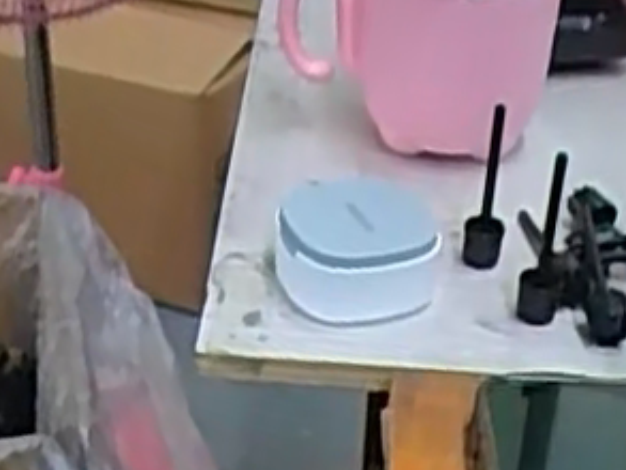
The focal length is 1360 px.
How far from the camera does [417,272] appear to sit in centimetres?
46.6

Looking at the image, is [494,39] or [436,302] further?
[494,39]

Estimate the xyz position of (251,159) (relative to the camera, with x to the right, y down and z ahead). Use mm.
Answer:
(-25, -30, 545)

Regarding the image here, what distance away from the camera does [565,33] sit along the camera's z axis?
64.9 cm

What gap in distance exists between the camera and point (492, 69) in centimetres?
56.0

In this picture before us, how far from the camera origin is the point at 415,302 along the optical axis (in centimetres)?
47.4

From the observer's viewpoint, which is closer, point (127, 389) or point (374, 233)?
point (374, 233)

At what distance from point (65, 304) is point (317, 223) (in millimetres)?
467

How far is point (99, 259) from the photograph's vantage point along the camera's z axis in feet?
3.591

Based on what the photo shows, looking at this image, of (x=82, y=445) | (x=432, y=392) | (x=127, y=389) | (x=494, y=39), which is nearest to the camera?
(x=432, y=392)

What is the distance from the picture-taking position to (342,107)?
58.1 centimetres

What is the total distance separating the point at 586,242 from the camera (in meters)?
0.483

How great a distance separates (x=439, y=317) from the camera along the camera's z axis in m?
0.479

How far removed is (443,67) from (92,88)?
1.097m

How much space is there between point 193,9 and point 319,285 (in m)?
1.110

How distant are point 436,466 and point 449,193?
18.0 cm

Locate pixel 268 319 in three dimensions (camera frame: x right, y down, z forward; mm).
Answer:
(-15, 29, 462)

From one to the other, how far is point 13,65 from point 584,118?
1.017 metres

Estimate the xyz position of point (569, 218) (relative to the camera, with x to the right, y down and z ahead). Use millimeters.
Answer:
(100, -6, 527)

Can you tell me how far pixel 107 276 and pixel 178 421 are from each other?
13.0 cm

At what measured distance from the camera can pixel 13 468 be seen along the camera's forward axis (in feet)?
2.612

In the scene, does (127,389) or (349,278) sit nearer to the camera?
(349,278)

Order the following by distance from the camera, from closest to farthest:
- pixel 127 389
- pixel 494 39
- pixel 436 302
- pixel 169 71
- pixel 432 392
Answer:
pixel 432 392, pixel 436 302, pixel 494 39, pixel 127 389, pixel 169 71
